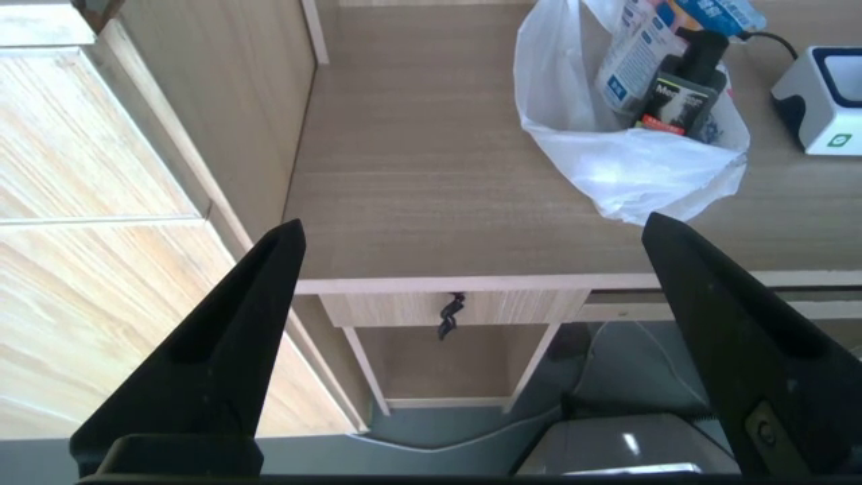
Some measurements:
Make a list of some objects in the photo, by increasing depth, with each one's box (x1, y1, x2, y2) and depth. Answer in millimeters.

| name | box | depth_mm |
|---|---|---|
| wooden cabinet | [0, 0, 370, 439] | 258 |
| white plastic bag | [513, 0, 750, 225] | 410 |
| white electronic device | [772, 47, 862, 155] | 478 |

